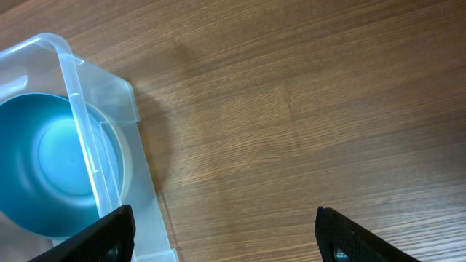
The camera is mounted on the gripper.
In which lateral direction, left or right, does the blue bowl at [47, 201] sit relative to the gripper? Answer in JSON.
Answer: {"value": "left"}
Question for the scene: gripper goes 9cm ahead in its facing direction — is the container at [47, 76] still beyond it? Answer in JSON.
Answer: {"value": true}
How far to the left or right of where the gripper is pointing is the container? Give it in centimeters. Answer in JSON. Positive means right.
Answer: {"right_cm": -23.1}
As the gripper's camera sees it, which way, up or down, to aim at the container? Answer in JSON.
Answer: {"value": "up"}
How far is the blue bowl in front of your fingers, counting only the direction they point? Give it in centimeters. Answer in JSON.
Answer: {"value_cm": 20.5}
